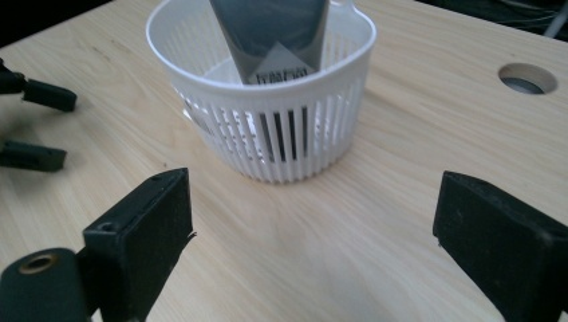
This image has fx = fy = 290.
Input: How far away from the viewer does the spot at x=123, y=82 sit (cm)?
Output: 33.5
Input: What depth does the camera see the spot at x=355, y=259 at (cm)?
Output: 19.4
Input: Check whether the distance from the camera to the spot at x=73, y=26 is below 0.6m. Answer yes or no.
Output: yes
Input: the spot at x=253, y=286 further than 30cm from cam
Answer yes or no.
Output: no
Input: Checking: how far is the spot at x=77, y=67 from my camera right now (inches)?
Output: 14.2
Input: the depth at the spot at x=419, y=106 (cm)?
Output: 27.2
